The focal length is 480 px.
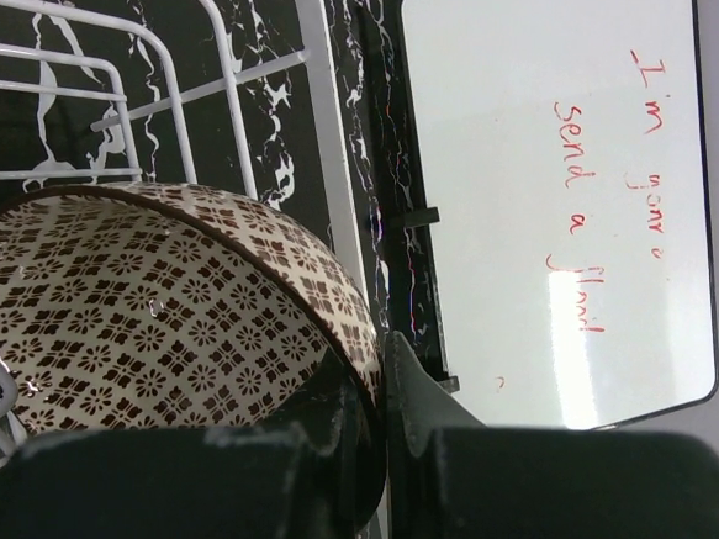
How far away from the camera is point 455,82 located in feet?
1.32

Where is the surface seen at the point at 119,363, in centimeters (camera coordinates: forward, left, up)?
(15.2, 7.5, -2.9)

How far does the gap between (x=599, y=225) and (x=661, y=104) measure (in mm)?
130

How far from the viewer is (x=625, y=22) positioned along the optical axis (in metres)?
0.43

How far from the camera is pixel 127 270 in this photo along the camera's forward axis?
142mm

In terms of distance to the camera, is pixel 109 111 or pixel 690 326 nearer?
pixel 109 111

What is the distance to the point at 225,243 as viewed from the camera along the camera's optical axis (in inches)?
3.74

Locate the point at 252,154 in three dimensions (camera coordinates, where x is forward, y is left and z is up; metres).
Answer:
(0.283, 0.062, 0.066)

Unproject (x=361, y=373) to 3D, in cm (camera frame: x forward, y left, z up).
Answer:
(10.1, -0.1, -2.2)

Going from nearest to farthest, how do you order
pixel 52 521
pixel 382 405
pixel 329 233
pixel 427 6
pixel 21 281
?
pixel 52 521 < pixel 382 405 < pixel 21 281 < pixel 329 233 < pixel 427 6

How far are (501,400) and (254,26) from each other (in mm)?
353

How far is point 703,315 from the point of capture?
1.534 ft

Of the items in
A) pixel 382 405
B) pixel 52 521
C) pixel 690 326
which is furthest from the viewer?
pixel 690 326

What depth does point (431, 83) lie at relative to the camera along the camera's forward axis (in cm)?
39.9

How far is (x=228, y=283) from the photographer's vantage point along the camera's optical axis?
14.5 centimetres

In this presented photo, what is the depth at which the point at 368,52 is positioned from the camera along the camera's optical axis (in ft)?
1.26

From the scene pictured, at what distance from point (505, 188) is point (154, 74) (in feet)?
0.95

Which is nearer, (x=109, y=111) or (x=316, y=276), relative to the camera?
(x=316, y=276)

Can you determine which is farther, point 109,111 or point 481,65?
point 481,65

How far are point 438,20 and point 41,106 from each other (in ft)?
1.02

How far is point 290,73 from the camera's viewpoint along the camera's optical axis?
1.022 feet

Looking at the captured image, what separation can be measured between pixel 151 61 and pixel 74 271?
141 millimetres

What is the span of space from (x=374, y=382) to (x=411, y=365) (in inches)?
0.40
